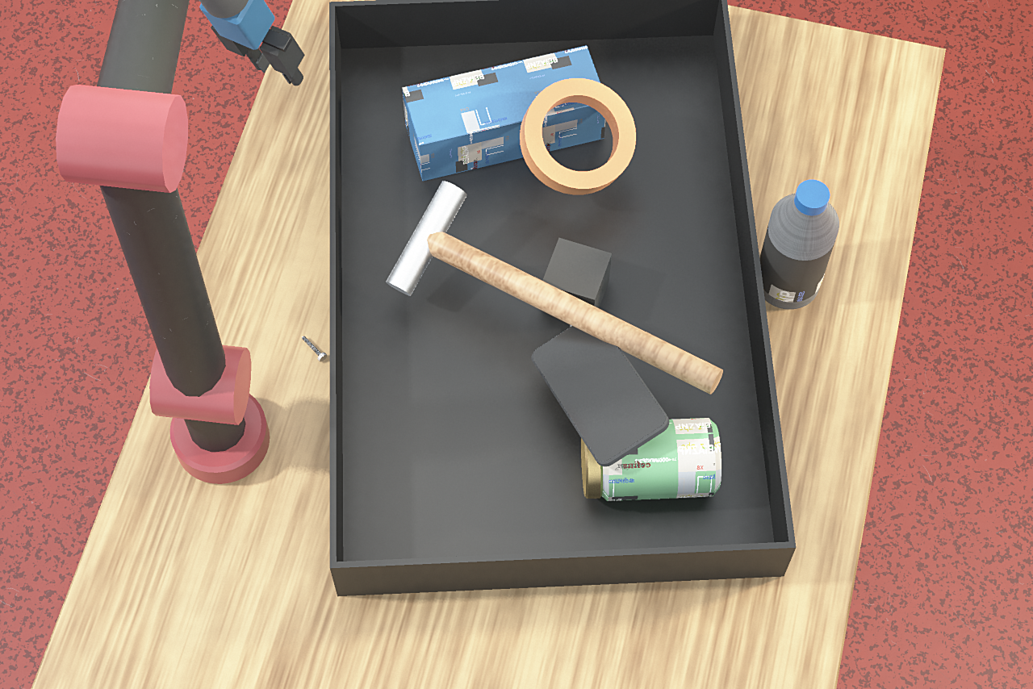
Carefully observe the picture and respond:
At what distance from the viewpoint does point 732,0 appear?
2.946 m

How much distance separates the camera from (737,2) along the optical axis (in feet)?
9.659

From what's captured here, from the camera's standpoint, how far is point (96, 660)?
154.7 centimetres

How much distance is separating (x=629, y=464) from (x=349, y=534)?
0.861 feet

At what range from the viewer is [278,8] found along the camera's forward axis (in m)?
2.935

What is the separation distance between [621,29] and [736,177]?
0.219 m

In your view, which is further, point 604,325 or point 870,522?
point 870,522

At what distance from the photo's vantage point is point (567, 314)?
1612mm

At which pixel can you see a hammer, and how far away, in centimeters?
[536,292], 162.1 centimeters

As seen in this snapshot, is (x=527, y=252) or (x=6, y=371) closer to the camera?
(x=527, y=252)

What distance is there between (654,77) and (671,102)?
3.5 centimetres

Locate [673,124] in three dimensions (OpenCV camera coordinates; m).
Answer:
(0.160, -0.224, 1.798)

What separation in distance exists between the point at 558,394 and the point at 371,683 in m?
0.305

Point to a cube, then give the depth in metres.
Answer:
(579, 271), 1.660 metres

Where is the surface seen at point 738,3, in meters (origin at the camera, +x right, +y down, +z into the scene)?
(0.370, -0.568, 2.943)

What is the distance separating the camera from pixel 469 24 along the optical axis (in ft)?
5.944

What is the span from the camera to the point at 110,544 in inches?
62.81

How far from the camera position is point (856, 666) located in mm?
2436
